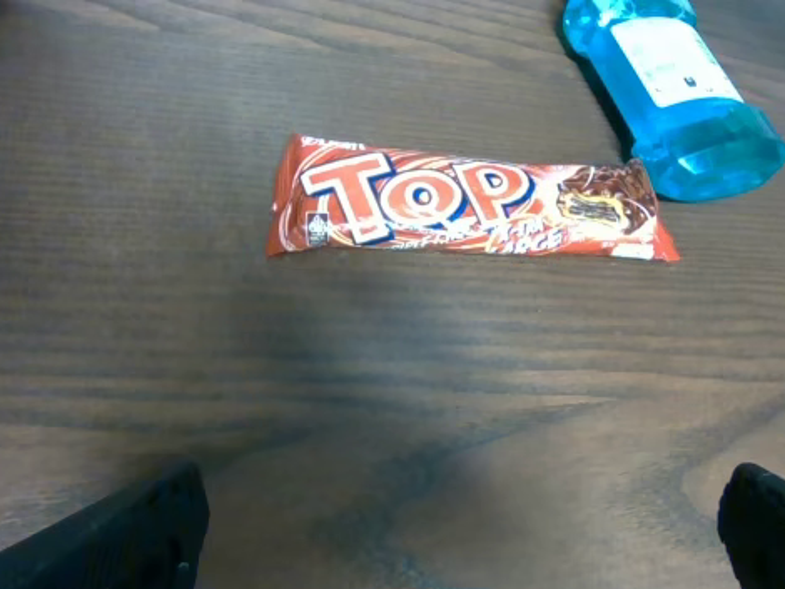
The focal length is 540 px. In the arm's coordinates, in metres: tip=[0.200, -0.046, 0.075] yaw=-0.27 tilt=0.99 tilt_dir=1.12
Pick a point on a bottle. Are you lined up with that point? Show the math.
Bottle: pixel (710, 147)
Where the gripper would land if it went straight down: (382, 540)
Gap right in the image: about 0.134 m
Gap up in the image: about 0.166 m
Image right, in the arm's axes = (cos(yaw), sin(yaw)) = (cos(-0.27), sin(-0.27)) = (0.964, -0.267)
Image up, in the arm's axes = (-sin(yaw), cos(yaw)) = (0.267, 0.964)
Move = gap right * image right + gap up * image up = 0.134 * (0.964, -0.267) + 0.166 * (0.267, 0.964) = (0.173, 0.124) m
New position = tip + move = (0.200, -0.046) + (0.173, 0.124) = (0.373, 0.078) m
Length of the move = sqrt(0.173^2 + 0.124^2) = 0.213 m
Lined up (within 0.02 m)? 0.213 >= 0.02, so no
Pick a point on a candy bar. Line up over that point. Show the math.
Candy bar: pixel (364, 197)
Where the gripper would land if it went straight down: (382, 540)
Gap right in the image: about -0.017 m
Gap up in the image: about 0.118 m
Image right, in the arm's axes = (cos(yaw), sin(yaw)) = (cos(-0.27), sin(-0.27)) = (0.964, -0.267)
Image up, in the arm's axes = (-sin(yaw), cos(yaw)) = (0.267, 0.964)
Move = gap right * image right + gap up * image up = -0.017 * (0.964, -0.267) + 0.118 * (0.267, 0.964) = (0.015, 0.118) m
New position = tip + move = (0.200, -0.046) + (0.015, 0.118) = (0.215, 0.072) m
Length of the move = sqrt(0.015^2 + 0.118^2) = 0.119 m
Lined up to begin with (within 0.02 m)? 0.119 >= 0.02, so no
